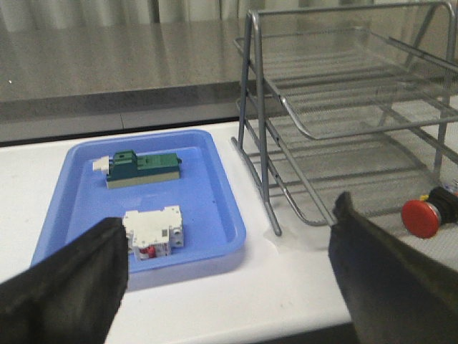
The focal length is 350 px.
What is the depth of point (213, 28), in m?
1.132
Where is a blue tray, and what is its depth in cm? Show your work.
Location: (213, 228)
Opposite edges: (47, 214), (231, 191)
Span in pixels = √((231 - 47)² + (214 - 191)²) = 185 px
Actual span ≈ 25.9 cm
Distance from the camera = focal length · actual span / span in pixels = 350 · 25.9 / 185 = 49.0 cm
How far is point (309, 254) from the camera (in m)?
0.458
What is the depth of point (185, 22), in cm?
121.3
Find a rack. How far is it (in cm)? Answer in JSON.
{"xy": [346, 85], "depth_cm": 53.0}
